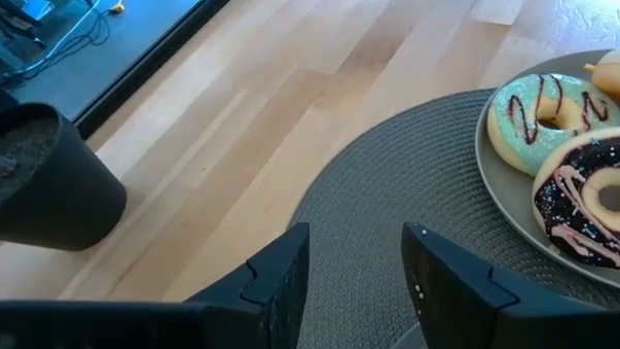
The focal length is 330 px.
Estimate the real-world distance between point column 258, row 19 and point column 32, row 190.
34.3 cm
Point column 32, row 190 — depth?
24.8 cm
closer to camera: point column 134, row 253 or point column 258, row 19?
Point column 134, row 253
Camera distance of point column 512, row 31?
33.7 cm
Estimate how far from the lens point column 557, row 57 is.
27.5 cm
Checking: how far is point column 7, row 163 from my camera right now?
27.5 cm
